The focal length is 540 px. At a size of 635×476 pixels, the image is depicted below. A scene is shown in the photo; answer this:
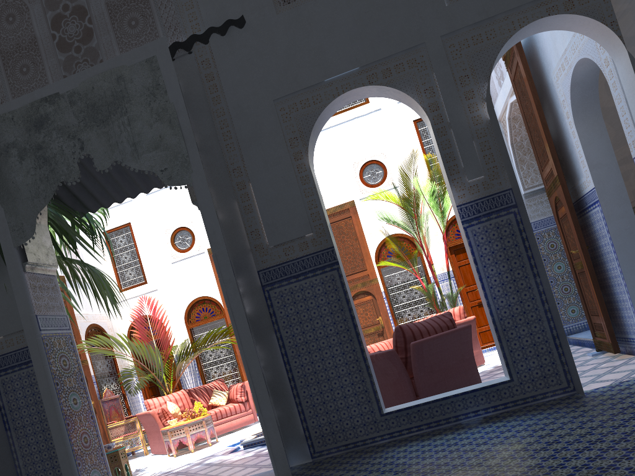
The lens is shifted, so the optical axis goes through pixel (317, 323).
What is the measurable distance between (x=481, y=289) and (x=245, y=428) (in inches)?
182

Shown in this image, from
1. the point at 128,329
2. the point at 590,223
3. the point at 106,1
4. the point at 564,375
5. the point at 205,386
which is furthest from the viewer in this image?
the point at 128,329

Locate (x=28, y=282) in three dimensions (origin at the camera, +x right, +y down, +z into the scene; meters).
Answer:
(-1.62, -0.23, 3.04)

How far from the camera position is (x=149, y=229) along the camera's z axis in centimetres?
816

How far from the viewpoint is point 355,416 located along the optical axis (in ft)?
9.75

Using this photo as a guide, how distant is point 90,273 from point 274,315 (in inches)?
58.0

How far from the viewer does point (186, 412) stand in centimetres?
619

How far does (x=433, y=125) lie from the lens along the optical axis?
2891mm

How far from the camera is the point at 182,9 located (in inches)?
124

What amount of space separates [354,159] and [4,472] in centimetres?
590

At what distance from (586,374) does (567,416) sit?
1.54m

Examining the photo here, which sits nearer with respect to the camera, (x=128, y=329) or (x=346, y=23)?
(x=346, y=23)

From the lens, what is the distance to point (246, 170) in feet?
10.1

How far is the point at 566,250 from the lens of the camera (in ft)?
14.3

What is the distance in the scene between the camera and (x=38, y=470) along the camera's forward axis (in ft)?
10.9

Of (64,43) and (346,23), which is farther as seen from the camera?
(64,43)

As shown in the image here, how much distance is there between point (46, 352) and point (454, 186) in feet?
7.87

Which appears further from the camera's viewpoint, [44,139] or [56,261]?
[56,261]

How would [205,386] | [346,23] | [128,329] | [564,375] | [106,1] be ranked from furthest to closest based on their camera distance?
[128,329]
[205,386]
[106,1]
[346,23]
[564,375]

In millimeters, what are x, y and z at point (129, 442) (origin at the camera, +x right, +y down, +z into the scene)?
(-2428, 1537, 7008)

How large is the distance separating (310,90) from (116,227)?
6.06 metres

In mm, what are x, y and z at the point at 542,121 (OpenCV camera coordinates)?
(1630, -1461, 3927)

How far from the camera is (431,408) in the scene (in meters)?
2.90
